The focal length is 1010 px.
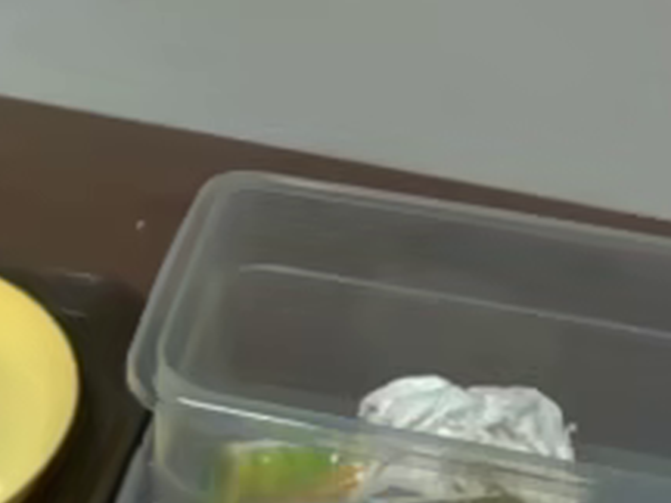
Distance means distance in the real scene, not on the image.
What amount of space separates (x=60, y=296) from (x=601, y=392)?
0.226m

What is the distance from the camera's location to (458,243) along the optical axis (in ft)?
1.129

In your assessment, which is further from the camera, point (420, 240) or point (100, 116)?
point (100, 116)

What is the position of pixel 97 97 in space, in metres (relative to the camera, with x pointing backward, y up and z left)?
(-0.626, 0.097, 0.150)

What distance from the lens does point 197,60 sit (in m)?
0.609

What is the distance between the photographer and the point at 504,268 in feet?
1.143

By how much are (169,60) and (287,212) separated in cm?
30.6

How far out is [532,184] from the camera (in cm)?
62.5

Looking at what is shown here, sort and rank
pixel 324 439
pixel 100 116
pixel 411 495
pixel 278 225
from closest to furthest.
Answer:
pixel 324 439
pixel 411 495
pixel 278 225
pixel 100 116

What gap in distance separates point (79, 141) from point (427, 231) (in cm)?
31.3

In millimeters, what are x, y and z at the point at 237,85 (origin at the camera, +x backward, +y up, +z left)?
(-613, 101, 61)

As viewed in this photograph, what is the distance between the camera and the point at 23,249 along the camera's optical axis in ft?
1.531

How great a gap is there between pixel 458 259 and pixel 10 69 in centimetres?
38.9

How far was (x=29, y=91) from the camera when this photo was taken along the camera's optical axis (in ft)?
2.064

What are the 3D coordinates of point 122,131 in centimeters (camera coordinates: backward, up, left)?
(-60.8, 7.3, 13.1)

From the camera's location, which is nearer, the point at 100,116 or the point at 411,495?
the point at 411,495

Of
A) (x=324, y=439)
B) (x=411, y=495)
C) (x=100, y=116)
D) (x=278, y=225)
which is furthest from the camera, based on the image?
(x=100, y=116)

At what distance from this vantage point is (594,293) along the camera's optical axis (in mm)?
352

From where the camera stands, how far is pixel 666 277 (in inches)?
13.73

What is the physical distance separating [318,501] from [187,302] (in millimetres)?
67

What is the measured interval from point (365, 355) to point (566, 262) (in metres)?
0.077

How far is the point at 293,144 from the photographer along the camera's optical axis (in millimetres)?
628
